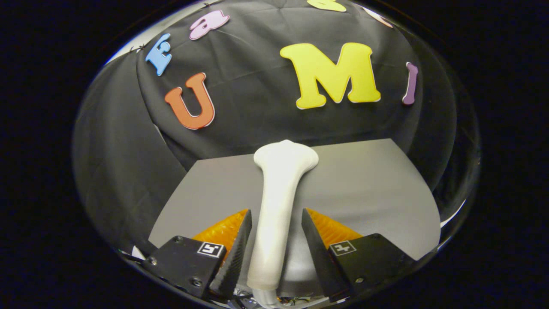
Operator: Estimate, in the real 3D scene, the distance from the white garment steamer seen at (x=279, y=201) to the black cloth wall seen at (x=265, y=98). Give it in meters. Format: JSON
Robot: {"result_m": 0.468}
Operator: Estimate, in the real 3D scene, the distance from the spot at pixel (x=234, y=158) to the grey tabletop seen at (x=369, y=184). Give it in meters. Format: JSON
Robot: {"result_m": 0.308}
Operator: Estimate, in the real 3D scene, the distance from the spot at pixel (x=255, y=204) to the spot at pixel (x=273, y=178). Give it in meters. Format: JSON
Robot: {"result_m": 0.062}
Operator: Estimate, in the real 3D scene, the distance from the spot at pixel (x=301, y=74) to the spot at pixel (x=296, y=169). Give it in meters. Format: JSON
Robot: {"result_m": 0.417}
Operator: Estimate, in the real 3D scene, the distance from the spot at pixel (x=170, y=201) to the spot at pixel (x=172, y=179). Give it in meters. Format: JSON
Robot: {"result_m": 0.553}
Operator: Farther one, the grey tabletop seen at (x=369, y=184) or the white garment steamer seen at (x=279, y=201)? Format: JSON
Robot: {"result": "grey tabletop"}
